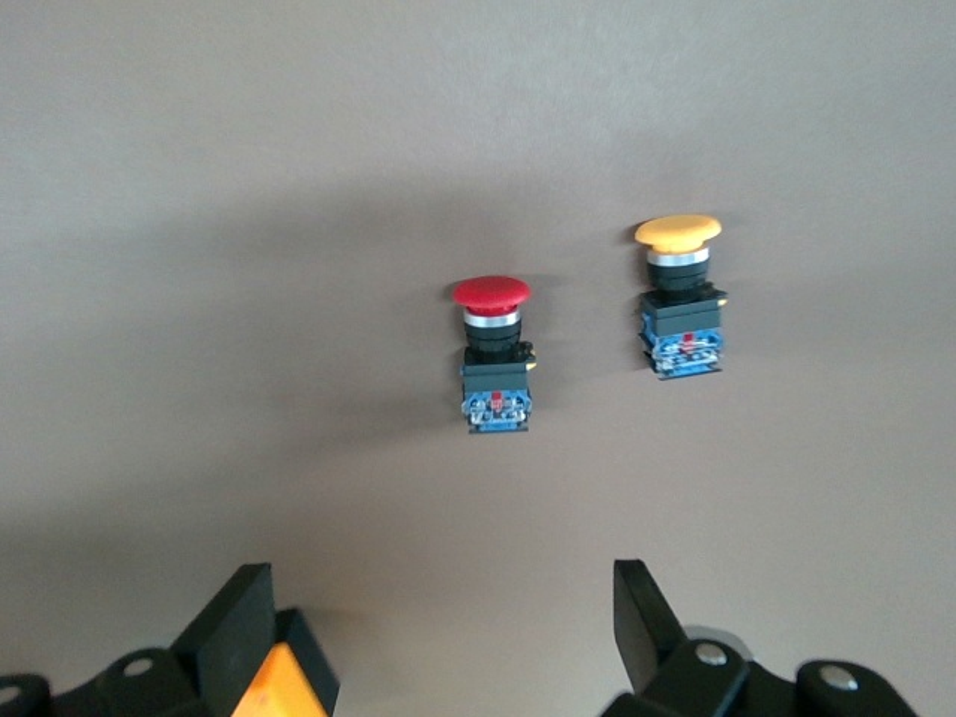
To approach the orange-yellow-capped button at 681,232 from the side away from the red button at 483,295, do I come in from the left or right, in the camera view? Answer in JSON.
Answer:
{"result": "right"}
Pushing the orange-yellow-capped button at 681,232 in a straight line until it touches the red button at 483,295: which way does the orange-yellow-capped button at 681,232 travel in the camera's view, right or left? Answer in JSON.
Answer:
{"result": "left"}
